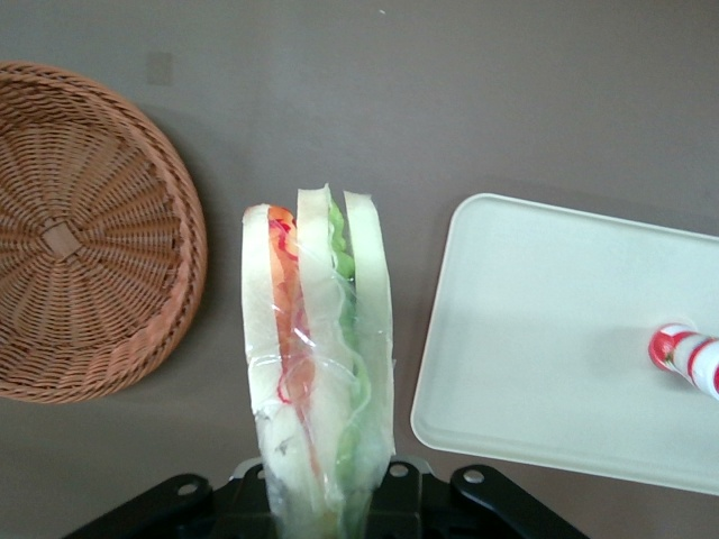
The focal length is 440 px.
the sandwich seen at (319,371) depth (from camera): 11.8 centimeters
estimated depth of the spot at pixel (256,139): 41.6 centimeters
more distant of the spot at pixel (305,444) / the spot at pixel (81,165): the spot at pixel (81,165)
measured depth of the spot at pixel (520,166): 42.2 centimeters
